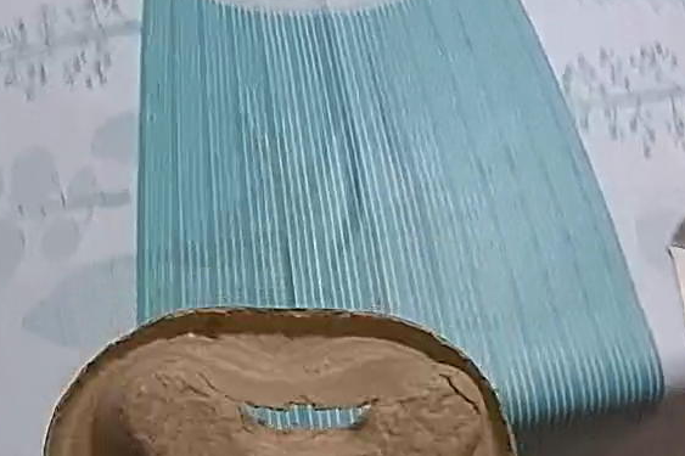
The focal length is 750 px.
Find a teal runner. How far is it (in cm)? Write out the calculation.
Position in the image: (357, 130)
Opposite edges: (141, 93), (560, 93)
Apparent size = 560 - 141 = 419 px
Actual size ≈ 22.8 cm
Depth = focal length * actual size / apparent size = 750 * 22.8 / 419 = 40.8 cm
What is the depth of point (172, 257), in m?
0.34
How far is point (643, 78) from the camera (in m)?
0.39
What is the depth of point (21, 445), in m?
0.30
